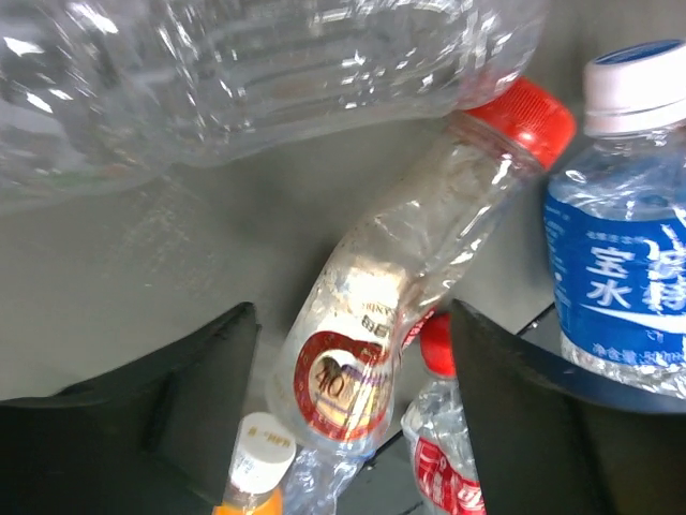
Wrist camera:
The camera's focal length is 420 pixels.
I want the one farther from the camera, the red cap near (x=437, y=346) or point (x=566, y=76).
The red cap near (x=437, y=346)
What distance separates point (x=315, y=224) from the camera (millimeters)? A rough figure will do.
171 mm
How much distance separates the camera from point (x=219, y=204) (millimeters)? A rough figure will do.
159 mm
